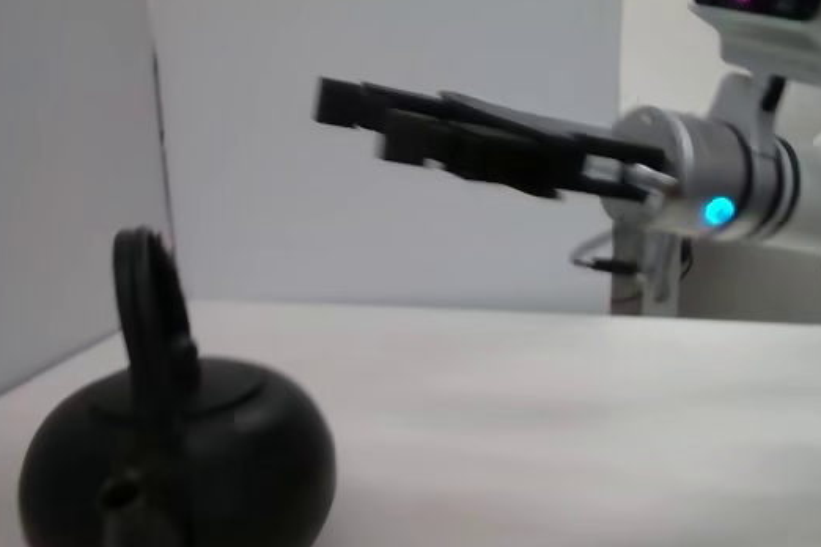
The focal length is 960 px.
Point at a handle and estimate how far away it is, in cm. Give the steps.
Location: (148, 290)
Endpoints: (140, 227), (172, 421)
Size in pixels = sqrt((172 - 140)**2 + (421 - 227)**2) = 197 px
True size ~ 8.3 cm
Depth = focal length * true size / size in pixels = 960 * 8.3 / 197 = 40.4 cm
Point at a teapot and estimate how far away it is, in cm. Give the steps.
Location: (176, 489)
Endpoints: (70, 397), (330, 505)
Size in pixels = sqrt((330 - 70)**2 + (505 - 397)**2) = 282 px
True size ~ 12.0 cm
Depth = focal length * true size / size in pixels = 960 * 12.0 / 282 = 40.9 cm
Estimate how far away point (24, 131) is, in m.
0.684
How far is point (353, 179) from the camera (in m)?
0.849
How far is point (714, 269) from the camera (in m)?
2.145
